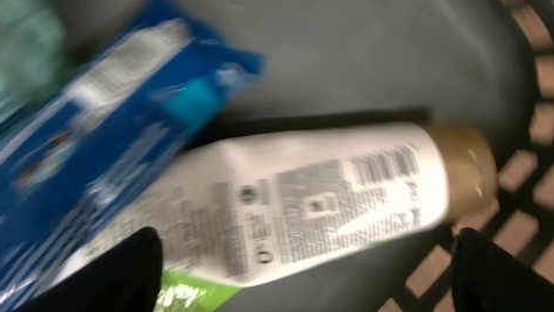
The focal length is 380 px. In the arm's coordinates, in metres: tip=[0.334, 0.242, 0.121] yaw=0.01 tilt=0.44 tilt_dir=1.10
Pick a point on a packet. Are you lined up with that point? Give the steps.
Packet: at (42, 191)
Where the gripper would land: (267, 187)
Offset right in the picture ~ -0.077 m
Offset up in the picture ~ 0.005 m
Picture right, in the arm's axes = (cos(yaw), sin(yaw)) = (cos(0.01), sin(0.01)) = (1.000, 0.010)
Picture up, in the arm's axes = (-sin(yaw), cos(yaw)) = (-0.010, 1.000)
Move = offset right * picture right + offset up * picture up = -0.077 * (1.000, 0.010) + 0.005 * (-0.010, 1.000) = (-0.077, 0.004) m
Target = tip + move = (0.334, 0.242) + (-0.077, 0.004) = (0.257, 0.246) m
Length of the move = sqrt((-0.077)**2 + 0.004**2) = 0.077 m
Lined up (within 0.02 m)? 0.077 >= 0.02, so no
